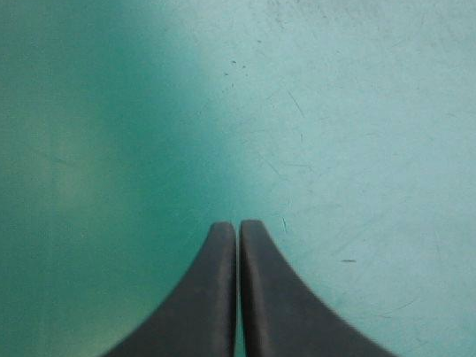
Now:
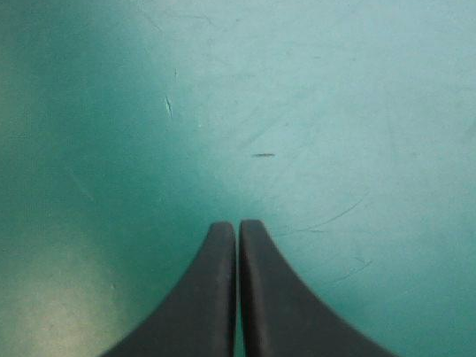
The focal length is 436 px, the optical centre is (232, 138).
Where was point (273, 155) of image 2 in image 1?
[355, 259]
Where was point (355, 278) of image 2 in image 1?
[415, 350]
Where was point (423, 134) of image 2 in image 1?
[460, 250]
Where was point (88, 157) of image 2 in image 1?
hidden
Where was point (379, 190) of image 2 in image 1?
[430, 287]
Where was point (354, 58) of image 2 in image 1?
[409, 195]
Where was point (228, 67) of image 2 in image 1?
[323, 199]
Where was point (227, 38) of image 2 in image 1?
[322, 180]
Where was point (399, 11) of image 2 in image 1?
[439, 165]
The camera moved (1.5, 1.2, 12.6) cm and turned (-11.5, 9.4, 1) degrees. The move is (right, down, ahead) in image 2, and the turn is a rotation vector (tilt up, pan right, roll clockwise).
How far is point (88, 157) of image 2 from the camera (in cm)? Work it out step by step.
Same point in image 1: hidden, so can't triangulate
Estimated depth ≈ 20.3 cm
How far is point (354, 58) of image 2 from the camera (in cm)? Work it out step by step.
Same point in image 1: (409, 195)
Lens distortion: small
Corrected for the turn = (409, 195) rotated by (11.5, -9.4, -1) degrees = (330, 104)
Parallax in y = 104 - 58 = 46 px
Pixels from centre = 104 - 138 = -34 px
Depth = (focal length × move down - pixels from centre × move ahead) / parallax = (436 × 1.2 - (-34) × 12.6) / 46 = (523.2 - (-428.4)) / 46 = 951.6 / 46 = 20.7 cm
